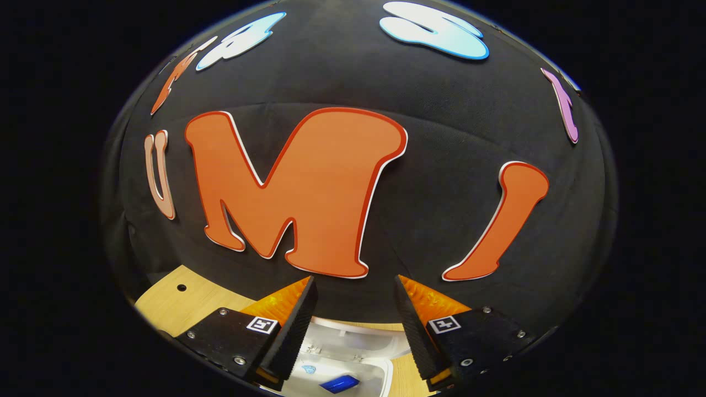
Input: Is the spot at pixel column 339, row 242 located more distant from the camera compared to the spot at pixel column 328, row 149? (Y/N)
Output: Y
Input: between the spot at pixel column 389, row 316 and the spot at pixel column 335, row 223 which is further from camera
Output: spot at pixel column 389, row 316
Input: Quick one: depth of the spot at pixel column 335, row 137 (cm)?
Output: 18
Input: Tell me the distance from the camera to the spot at pixel column 347, row 154. Report lengths in cm.
Output: 19
